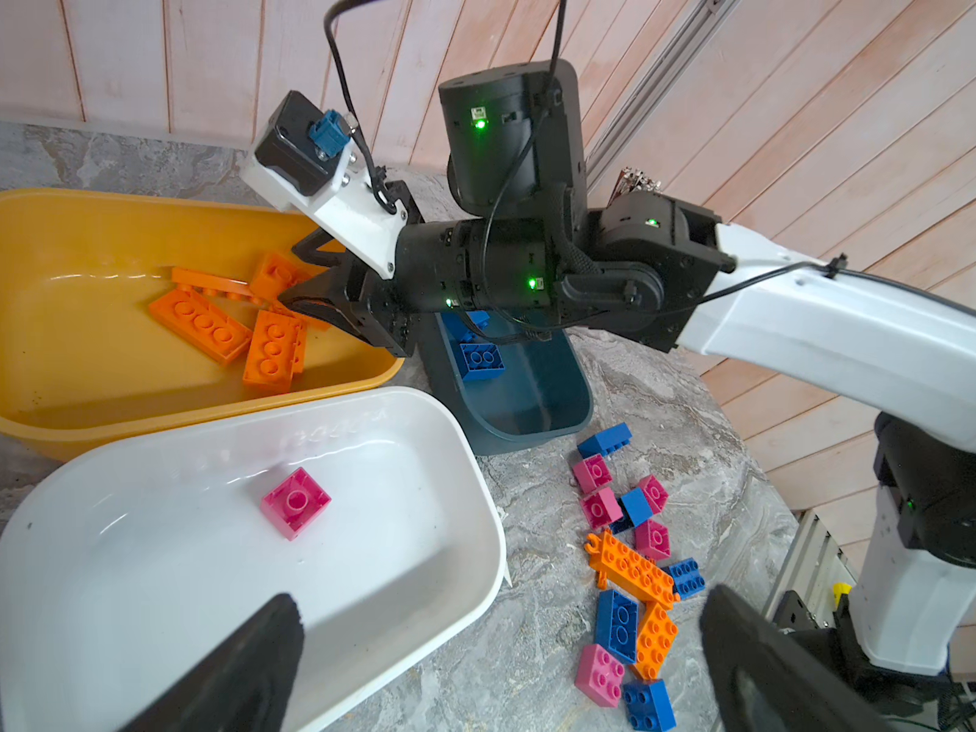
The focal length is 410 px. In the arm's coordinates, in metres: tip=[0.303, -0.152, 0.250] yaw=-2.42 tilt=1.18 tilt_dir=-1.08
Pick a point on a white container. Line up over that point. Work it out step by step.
White container: pixel (143, 555)
Spot straight below the gripper: (317, 680)
Offset right in the image ≈ -0.112 m
Offset up in the image ≈ 0.056 m
Image right, in the arm's axes = (cos(yaw), sin(yaw)) = (cos(-2.42), sin(-2.42)) = (-0.751, -0.661)
Image up, in the arm's axes = (-sin(yaw), cos(yaw)) = (0.661, -0.751)
Move = offset right × image right + offset up × image up = -0.112 × (-0.751, -0.661) + 0.056 × (0.661, -0.751) = (0.121, 0.032) m
Goal = tip + move = (0.303, -0.152) + (0.121, 0.032) = (0.424, -0.120) m
Distance to move = √(0.121² + 0.032²) = 0.125 m
Lined up already (within 0.02 m)? 0.125 ≥ 0.02, so no
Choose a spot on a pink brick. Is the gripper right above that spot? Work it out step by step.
Pink brick: pixel (599, 672)
Spot straight below the gripper: (317, 680)
Offset right in the image ≈ 0.221 m
Offset up in the image ≈ 0.008 m
Image right, in the arm's axes = (cos(yaw), sin(yaw)) = (cos(-2.42), sin(-2.42)) = (-0.751, -0.661)
Image up, in the arm's axes = (-sin(yaw), cos(yaw)) = (0.661, -0.751)
Move = offset right × image right + offset up × image up = 0.221 × (-0.751, -0.661) + 0.008 × (0.661, -0.751) = (-0.161, -0.152) m
Goal = tip + move = (0.303, -0.152) + (-0.161, -0.152) = (0.142, -0.304) m
Distance to move = √((-0.161)² + (-0.152)²) = 0.221 m
Lined up (within 0.02 m)? 0.221 ≥ 0.02, so no
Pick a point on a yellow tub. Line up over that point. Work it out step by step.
Yellow tub: pixel (62, 364)
Spot straight below the gripper: (317, 680)
Offset right in the image ≈ -0.198 m
Offset up in the image ≈ 0.155 m
Image right, in the arm's axes = (cos(yaw), sin(yaw)) = (cos(-2.42), sin(-2.42)) = (-0.751, -0.661)
Image up, in the arm's axes = (-sin(yaw), cos(yaw)) = (0.661, -0.751)
Move = offset right × image right + offset up × image up = -0.198 × (-0.751, -0.661) + 0.155 × (0.661, -0.751) = (0.251, 0.014) m
Goal = tip + move = (0.303, -0.152) + (0.251, 0.014) = (0.554, -0.138) m
Distance to move = √(0.251² + 0.014²) = 0.251 m
Lined up already (within 0.02 m)? 0.251 ≥ 0.02, so no
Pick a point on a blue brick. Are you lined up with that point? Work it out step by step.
Blue brick: pixel (615, 631)
Spot straight below the gripper: (317, 680)
Offset right in the image ≈ 0.245 m
Offset up in the image ≈ 0.038 m
Image right, in the arm's axes = (cos(yaw), sin(yaw)) = (cos(-2.42), sin(-2.42)) = (-0.751, -0.661)
Image up, in the arm's axes = (-sin(yaw), cos(yaw)) = (0.661, -0.751)
Move = offset right × image right + offset up × image up = 0.245 × (-0.751, -0.661) + 0.038 × (0.661, -0.751) = (-0.159, -0.190) m
Goal = tip + move = (0.303, -0.152) + (-0.159, -0.190) = (0.144, -0.342) m
Distance to move = √((-0.159)² + (-0.190)²) = 0.248 m
Lined up (within 0.02 m)? 0.248 ≥ 0.02, so no
